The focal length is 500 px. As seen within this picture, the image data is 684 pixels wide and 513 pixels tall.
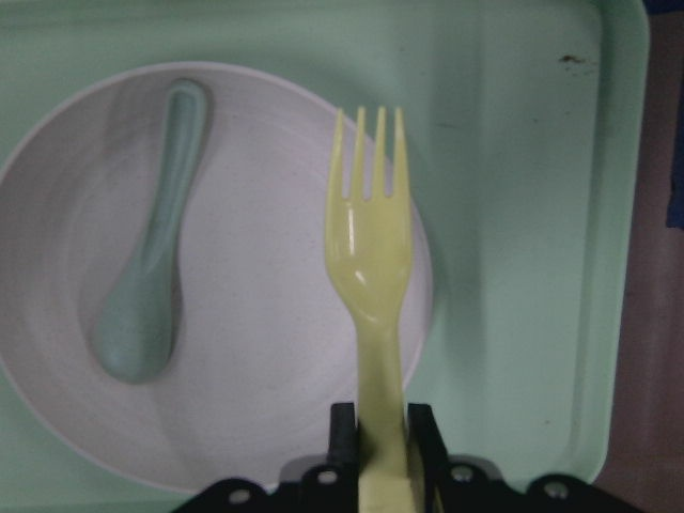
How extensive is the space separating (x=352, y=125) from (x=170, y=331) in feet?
0.454

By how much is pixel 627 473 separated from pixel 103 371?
0.945 ft

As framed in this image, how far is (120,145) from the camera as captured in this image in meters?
0.219

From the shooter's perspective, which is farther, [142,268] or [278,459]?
[278,459]

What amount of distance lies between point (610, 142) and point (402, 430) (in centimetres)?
16.9

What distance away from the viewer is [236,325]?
0.805 feet

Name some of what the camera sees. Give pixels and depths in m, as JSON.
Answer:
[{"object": "yellow fork", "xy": [369, 267], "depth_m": 0.159}]

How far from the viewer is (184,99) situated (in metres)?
0.208

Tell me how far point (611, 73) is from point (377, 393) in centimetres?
18.0

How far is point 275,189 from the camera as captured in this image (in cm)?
22.8

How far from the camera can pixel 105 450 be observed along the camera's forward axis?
9.55 inches

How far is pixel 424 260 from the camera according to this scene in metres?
0.237

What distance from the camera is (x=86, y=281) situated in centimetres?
23.7

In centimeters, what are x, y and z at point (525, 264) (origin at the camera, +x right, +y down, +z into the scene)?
(8.9, 0.4, 24.3)

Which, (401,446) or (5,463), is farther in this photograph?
(5,463)

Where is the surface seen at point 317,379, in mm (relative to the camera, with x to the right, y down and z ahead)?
(-13, 63, 254)

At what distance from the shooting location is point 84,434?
0.242 meters

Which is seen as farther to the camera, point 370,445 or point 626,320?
point 626,320
